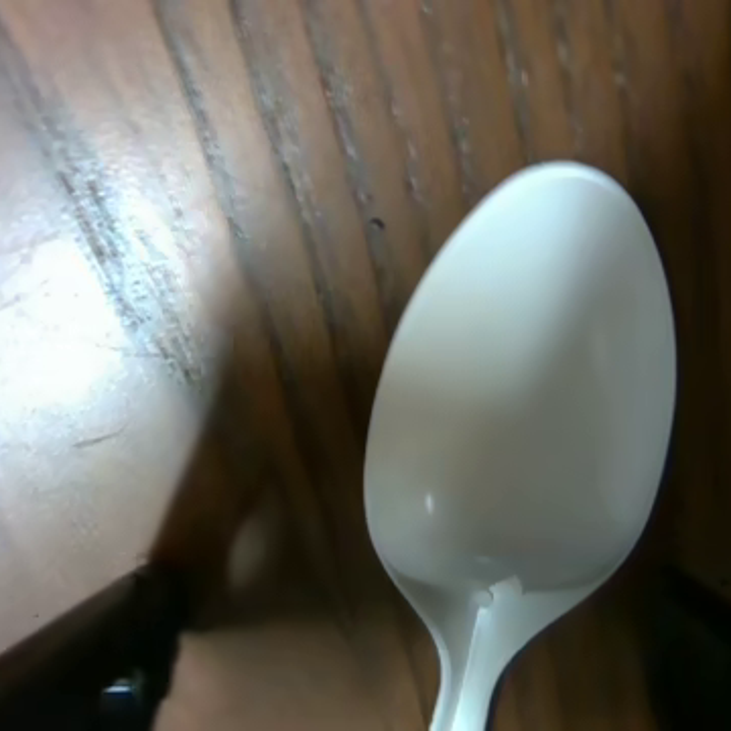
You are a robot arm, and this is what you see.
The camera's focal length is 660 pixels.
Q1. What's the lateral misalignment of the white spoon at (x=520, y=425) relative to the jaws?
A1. Maybe 1.6 cm to the right.

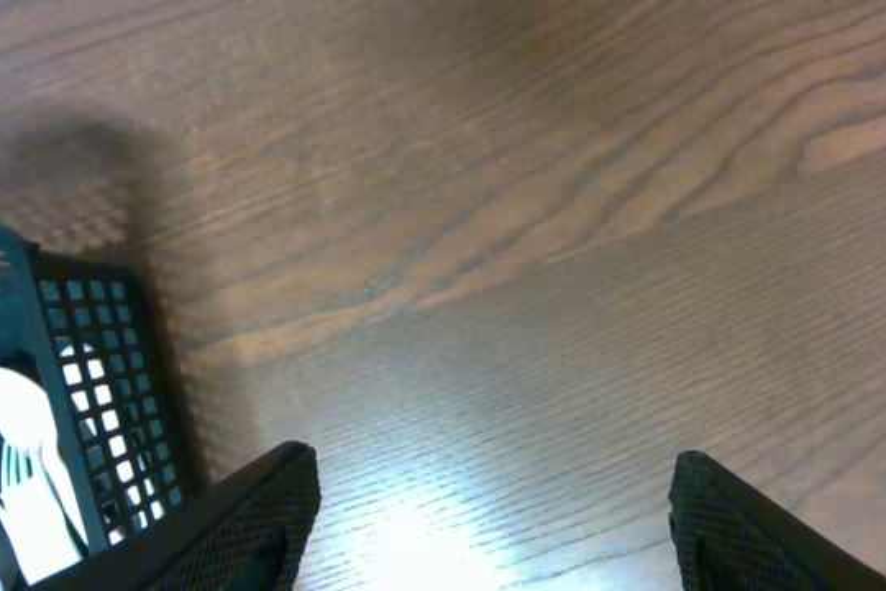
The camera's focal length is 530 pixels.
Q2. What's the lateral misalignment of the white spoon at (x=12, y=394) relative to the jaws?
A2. Maybe 25.9 cm to the left.

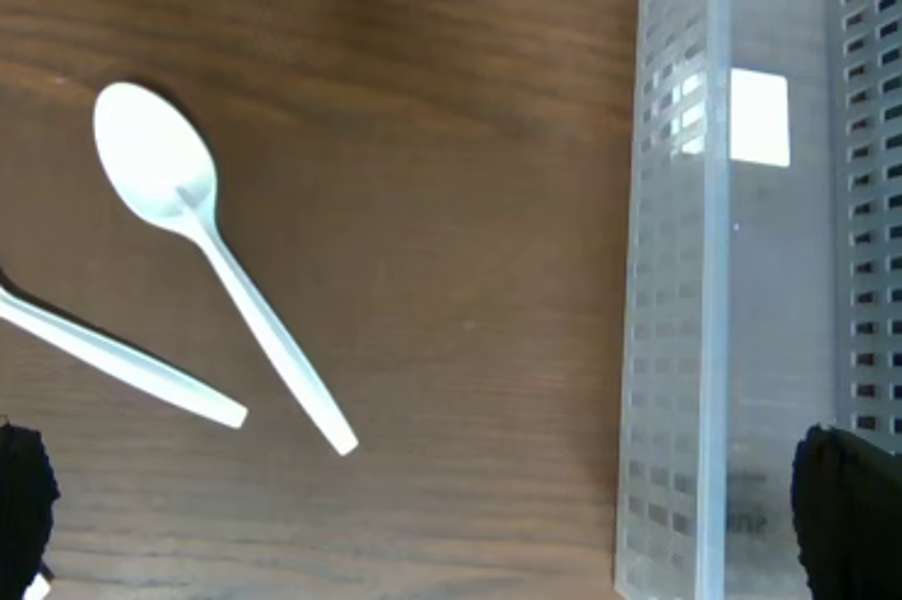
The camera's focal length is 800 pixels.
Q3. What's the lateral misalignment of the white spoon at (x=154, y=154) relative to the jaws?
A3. Maybe 10.3 cm to the left.

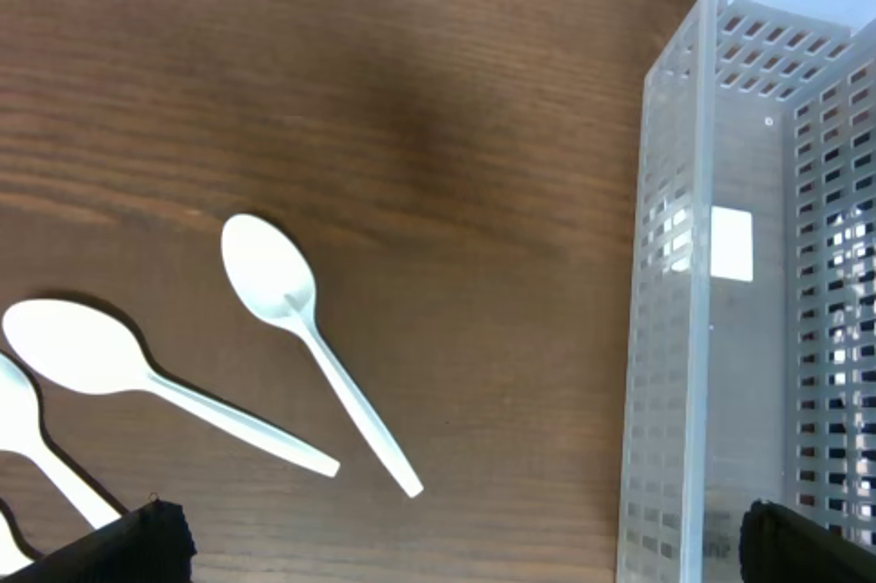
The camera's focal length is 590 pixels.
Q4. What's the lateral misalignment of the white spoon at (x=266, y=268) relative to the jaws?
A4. Maybe 10.0 cm to the left.

